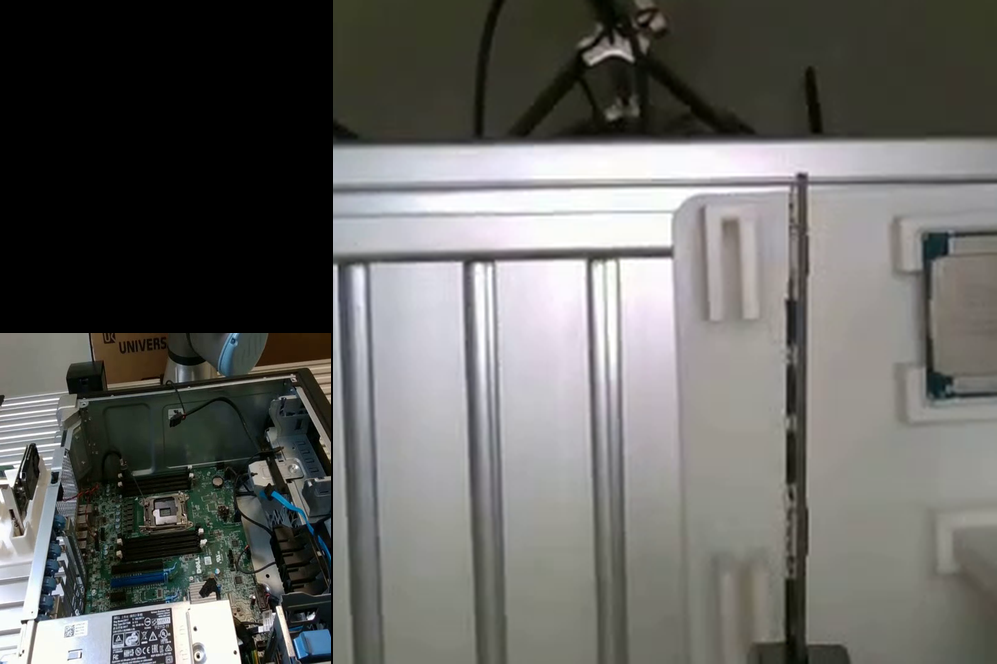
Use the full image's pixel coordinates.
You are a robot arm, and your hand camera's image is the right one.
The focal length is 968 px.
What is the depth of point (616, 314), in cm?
30.9
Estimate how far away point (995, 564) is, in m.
0.267
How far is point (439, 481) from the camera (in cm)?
30.5
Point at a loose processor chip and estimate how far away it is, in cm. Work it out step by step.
Position in the image: (993, 314)
Opposite edges: (993, 229), (993, 395)
Apparent size = 395 − 229 = 166 px
True size ≈ 5.2 cm
Distance from the camera = focal length × true size ÷ apparent size = 968 × 5.2 ÷ 166 = 30.3 cm
